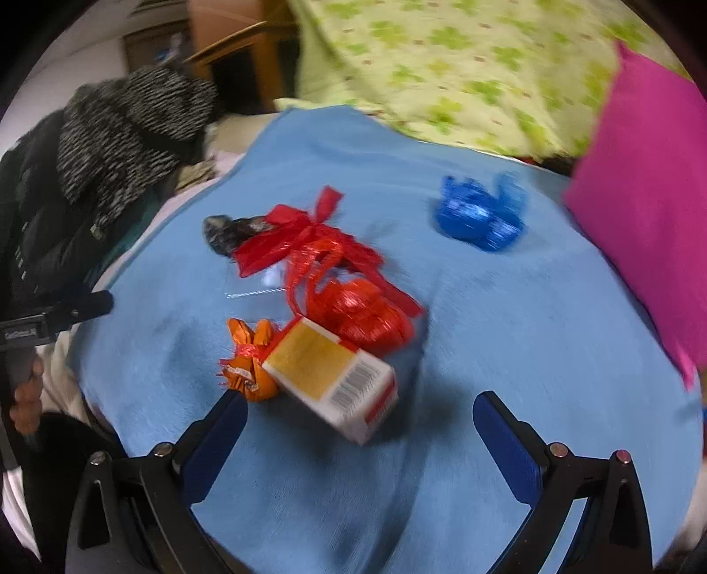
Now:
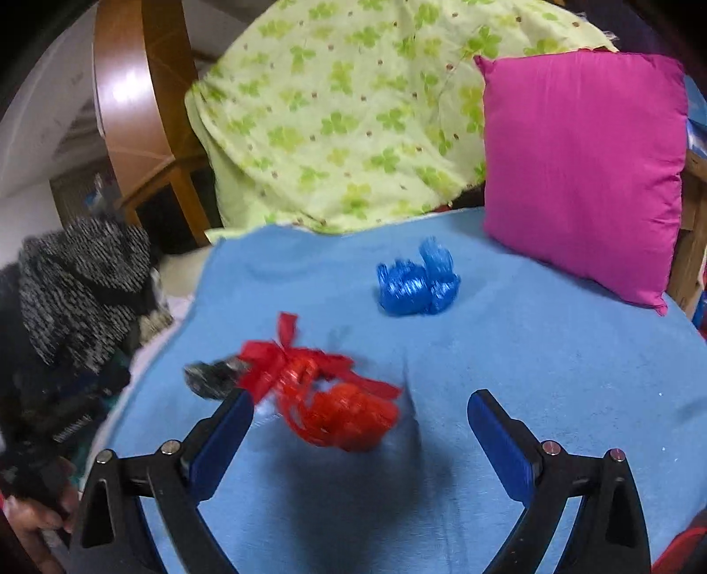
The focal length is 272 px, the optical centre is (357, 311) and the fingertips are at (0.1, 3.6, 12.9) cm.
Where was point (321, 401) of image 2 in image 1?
[333, 290]
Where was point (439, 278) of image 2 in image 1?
[504, 217]
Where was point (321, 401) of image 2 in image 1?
[334, 290]
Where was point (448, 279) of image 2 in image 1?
[512, 222]
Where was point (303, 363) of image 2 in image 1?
[330, 244]
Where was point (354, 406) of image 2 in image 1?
[367, 308]
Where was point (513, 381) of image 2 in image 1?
[534, 355]
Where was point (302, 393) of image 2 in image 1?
[317, 274]
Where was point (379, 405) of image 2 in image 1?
[394, 317]
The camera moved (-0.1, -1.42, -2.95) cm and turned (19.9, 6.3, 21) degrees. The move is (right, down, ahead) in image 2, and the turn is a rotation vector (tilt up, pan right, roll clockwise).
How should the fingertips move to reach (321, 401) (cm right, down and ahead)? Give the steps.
Match in image 1: (333, 290)
Lens distortion: too large to triangulate
Depth by eye ≈ 21.8 cm
Right of the camera ≈ -3.1 cm
Down from the camera ≈ 7.6 cm
From the fingertips = (right, down, depth) - fingertips = (-3.1, 7.6, 21.8) - (0.1, 3.6, 12.9) = (-3.2, 4.0, 8.9) cm
Would closing now pinch that exact spot? no
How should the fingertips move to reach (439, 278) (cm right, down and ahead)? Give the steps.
Match in image 1: (504, 217)
Lens distortion: too large to triangulate
Depth by eye ≈ 32.4 cm
Right of the camera ≈ 10.1 cm
Down from the camera ≈ -4.0 cm
From the fingertips = (right, down, depth) - fingertips = (10.1, -4.0, 32.4) - (0.1, 3.6, 12.9) = (10.0, -7.6, 19.5) cm
Would closing now pinch that exact spot? no
